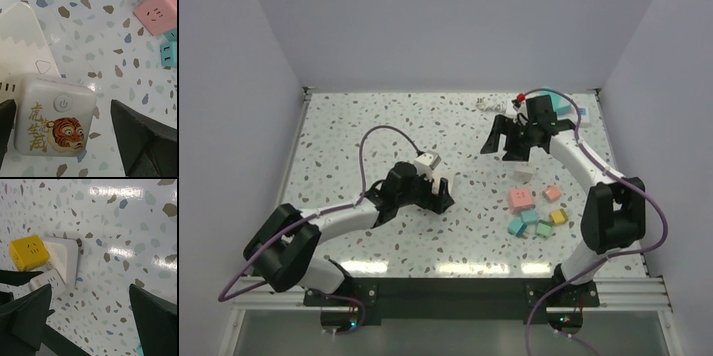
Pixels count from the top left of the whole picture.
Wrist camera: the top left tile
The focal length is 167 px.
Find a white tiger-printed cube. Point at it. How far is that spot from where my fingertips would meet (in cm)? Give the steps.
Where the fingertips would meet: pixel (62, 103), depth ≈ 14.8 cm
White tiger-printed cube: pixel (56, 119), depth ≈ 12.0 cm
Ahead = object depth − fingertip depth = 12.0 − 14.8 = -2.8 cm
Right of the fingertips ≈ -0.3 cm
Down from the fingertips ≈ 0.7 cm
Distance = √(ahead² + right² + down²) = √((-2.8)² + (-0.3)² + 0.7²) = 2.9 cm
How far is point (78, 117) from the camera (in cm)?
12.6
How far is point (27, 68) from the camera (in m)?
0.168
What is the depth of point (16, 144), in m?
0.118
